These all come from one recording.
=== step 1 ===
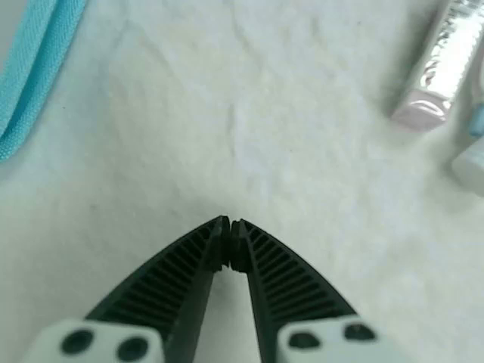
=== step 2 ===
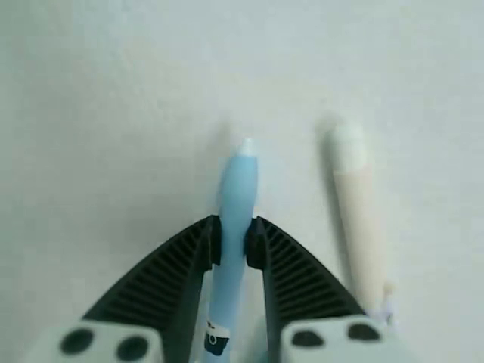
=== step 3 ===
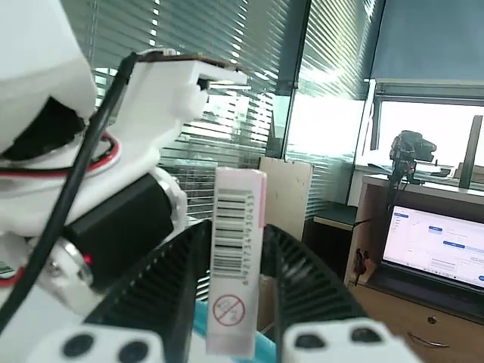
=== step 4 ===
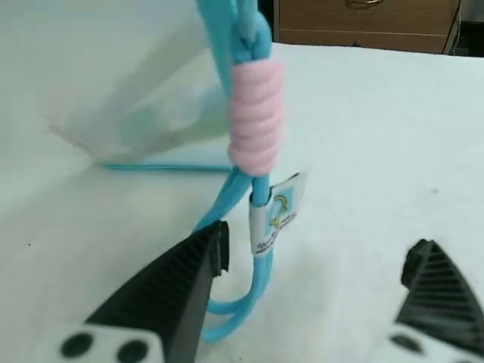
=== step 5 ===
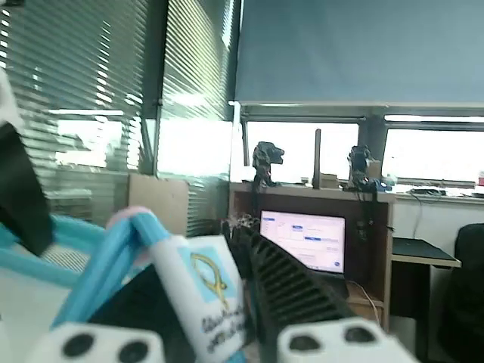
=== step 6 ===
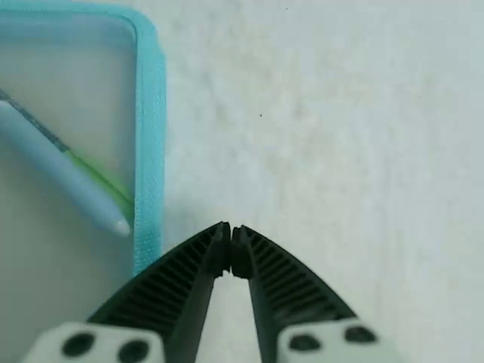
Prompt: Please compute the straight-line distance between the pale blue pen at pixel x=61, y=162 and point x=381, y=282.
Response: 164 mm.

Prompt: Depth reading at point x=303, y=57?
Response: 202 mm.

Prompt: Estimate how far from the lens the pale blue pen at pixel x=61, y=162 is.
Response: 160 mm.

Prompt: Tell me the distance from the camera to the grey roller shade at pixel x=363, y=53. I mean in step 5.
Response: 1896 mm.

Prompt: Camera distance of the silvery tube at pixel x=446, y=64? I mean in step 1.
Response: 141 mm.

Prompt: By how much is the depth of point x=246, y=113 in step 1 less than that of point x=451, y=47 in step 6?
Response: 55 mm.

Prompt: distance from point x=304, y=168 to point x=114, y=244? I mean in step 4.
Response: 138 mm.

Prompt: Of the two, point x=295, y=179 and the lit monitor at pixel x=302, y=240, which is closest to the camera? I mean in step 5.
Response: The lit monitor at pixel x=302, y=240.

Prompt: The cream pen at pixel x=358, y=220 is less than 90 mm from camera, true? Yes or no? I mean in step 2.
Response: No.

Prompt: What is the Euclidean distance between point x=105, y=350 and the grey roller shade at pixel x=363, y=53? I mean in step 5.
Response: 2087 mm.

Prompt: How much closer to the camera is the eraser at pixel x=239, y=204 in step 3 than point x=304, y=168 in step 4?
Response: 125 mm.

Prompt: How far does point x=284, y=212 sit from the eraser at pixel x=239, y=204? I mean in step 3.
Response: 1215 mm.

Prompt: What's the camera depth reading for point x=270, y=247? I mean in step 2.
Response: 112 mm.

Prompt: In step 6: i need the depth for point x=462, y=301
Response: 172 mm.

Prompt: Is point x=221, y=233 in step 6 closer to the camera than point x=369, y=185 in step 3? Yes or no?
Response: Yes.

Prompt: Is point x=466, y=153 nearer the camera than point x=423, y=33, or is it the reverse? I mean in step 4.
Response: Point x=466, y=153.

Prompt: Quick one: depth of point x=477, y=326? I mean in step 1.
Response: 139 mm.

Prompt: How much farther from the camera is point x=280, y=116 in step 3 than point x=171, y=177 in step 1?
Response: 1086 mm.

